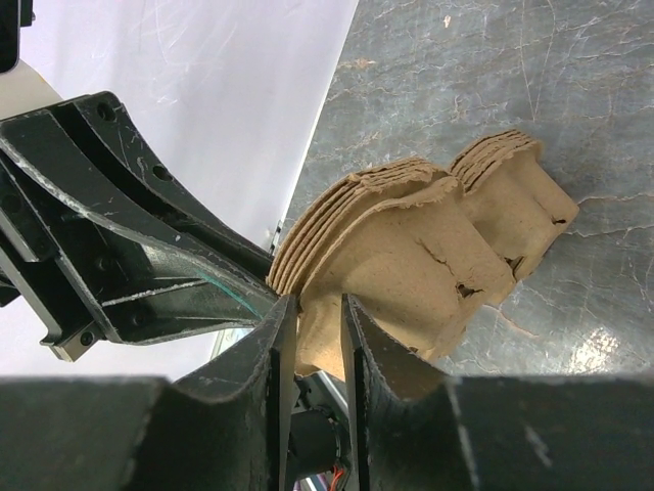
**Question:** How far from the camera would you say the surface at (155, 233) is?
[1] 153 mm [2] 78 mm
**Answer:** 1

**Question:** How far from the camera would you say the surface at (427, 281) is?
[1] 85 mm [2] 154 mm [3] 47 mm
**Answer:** 2

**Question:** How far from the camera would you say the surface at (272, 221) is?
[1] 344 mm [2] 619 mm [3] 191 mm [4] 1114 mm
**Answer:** 2

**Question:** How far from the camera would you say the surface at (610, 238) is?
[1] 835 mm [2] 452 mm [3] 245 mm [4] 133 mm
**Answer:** 3

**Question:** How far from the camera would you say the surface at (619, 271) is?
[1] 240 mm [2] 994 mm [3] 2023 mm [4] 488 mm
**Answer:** 1

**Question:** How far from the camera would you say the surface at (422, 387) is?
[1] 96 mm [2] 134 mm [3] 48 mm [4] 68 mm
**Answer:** 4

